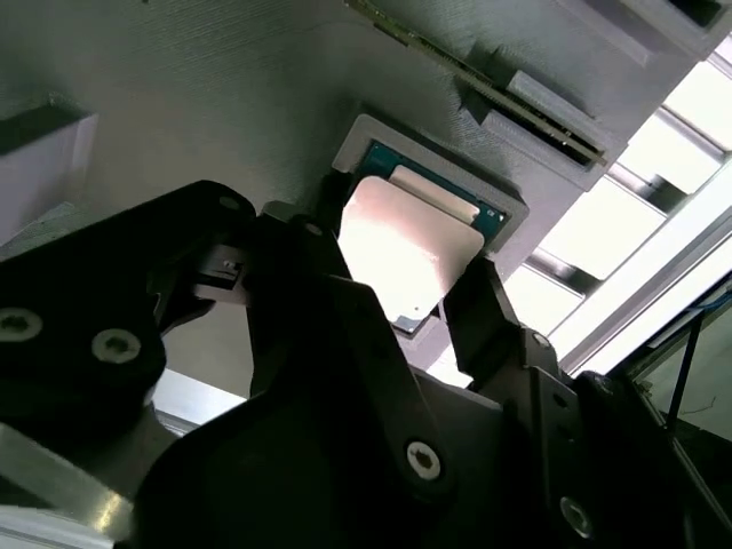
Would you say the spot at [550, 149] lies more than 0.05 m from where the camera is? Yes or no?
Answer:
yes
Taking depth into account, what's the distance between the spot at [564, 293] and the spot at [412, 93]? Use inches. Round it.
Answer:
Close to 4 in.
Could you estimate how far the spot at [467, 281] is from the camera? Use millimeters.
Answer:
It's roughly 143 mm from the lens.
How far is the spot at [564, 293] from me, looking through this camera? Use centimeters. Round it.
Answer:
Roughly 17 cm.
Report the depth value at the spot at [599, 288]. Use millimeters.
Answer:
The depth is 170 mm.
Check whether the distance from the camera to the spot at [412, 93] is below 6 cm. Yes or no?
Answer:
no
